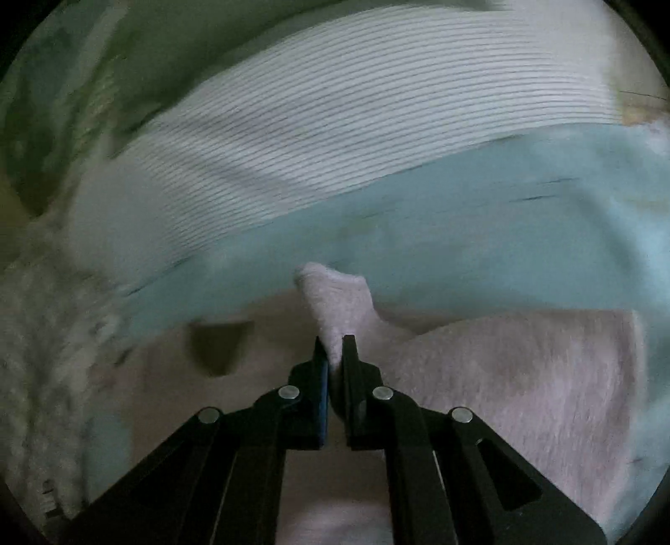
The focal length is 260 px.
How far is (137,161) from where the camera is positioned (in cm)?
32.9

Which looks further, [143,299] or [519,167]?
[143,299]

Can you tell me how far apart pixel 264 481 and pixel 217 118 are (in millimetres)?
407

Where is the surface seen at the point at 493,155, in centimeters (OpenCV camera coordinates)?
(19.8, -14.9, 24.5)

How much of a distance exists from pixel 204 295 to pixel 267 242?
0.145m

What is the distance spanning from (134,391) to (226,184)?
0.409 metres

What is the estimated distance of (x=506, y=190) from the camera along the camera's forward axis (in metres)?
0.210

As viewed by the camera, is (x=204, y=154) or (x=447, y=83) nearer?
(x=447, y=83)

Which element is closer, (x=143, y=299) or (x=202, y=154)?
(x=202, y=154)

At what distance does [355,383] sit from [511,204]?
0.747 feet

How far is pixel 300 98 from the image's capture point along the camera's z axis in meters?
0.281

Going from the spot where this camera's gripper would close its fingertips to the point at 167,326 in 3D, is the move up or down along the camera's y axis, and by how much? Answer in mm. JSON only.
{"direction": "down", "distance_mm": 58}

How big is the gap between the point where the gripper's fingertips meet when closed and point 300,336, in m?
0.132

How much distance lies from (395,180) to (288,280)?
0.188 m

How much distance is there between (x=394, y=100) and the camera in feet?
0.877

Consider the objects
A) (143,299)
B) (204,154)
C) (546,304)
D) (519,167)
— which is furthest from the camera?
(143,299)

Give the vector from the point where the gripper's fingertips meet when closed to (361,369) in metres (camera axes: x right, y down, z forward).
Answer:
(0.010, -0.002, -0.036)

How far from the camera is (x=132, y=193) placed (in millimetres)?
370

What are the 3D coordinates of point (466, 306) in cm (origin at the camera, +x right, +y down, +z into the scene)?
(10.4, 2.2, 17.9)

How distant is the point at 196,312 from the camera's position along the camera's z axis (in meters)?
0.392

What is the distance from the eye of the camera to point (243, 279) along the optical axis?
0.371 metres

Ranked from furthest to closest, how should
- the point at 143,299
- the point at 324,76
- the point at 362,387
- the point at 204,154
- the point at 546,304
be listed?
1. the point at 143,299
2. the point at 204,154
3. the point at 324,76
4. the point at 546,304
5. the point at 362,387

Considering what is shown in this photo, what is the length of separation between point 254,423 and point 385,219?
25.6 cm

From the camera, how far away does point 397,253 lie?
0.812 ft

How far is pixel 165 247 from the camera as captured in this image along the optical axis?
461mm

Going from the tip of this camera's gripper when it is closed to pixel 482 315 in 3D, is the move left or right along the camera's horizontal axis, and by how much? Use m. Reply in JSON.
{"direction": "right", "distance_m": 0.111}

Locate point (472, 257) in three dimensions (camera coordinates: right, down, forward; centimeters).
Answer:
(12.1, -1.7, 19.7)
